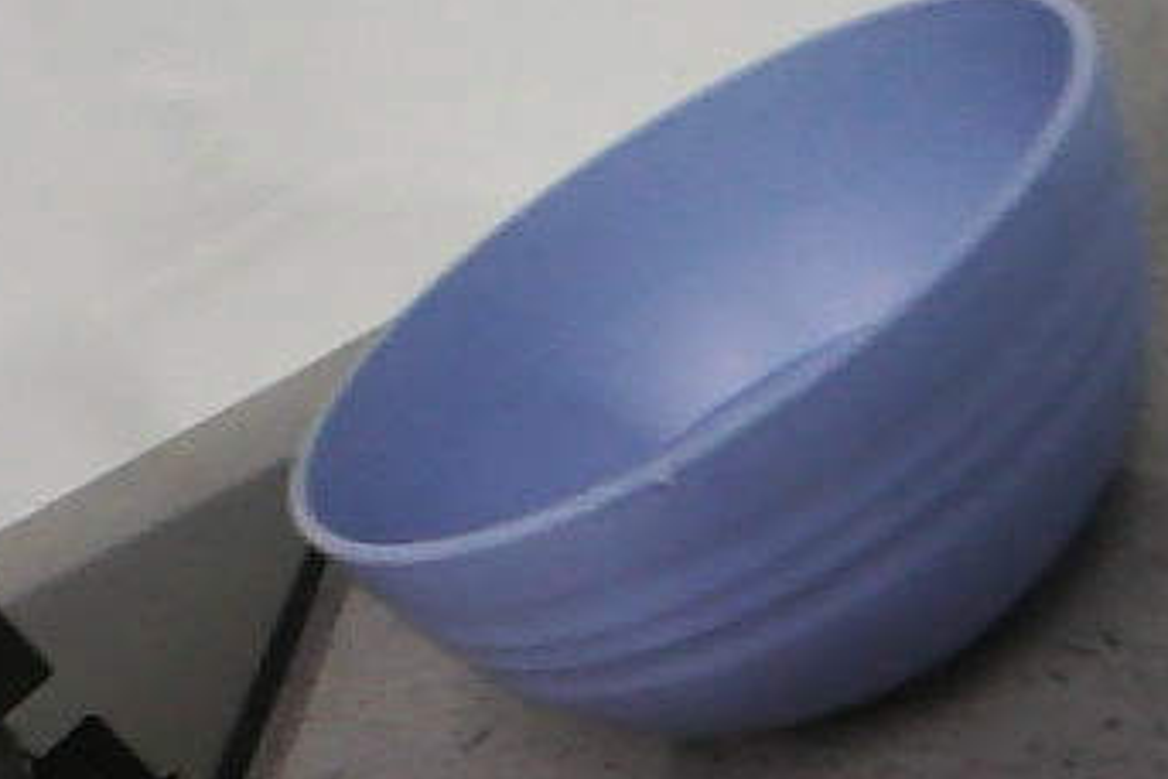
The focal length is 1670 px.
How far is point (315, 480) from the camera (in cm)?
28.3
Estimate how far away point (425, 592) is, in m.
0.236
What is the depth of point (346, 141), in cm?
57.9
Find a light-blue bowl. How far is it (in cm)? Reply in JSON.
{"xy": [753, 425], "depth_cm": 20.5}
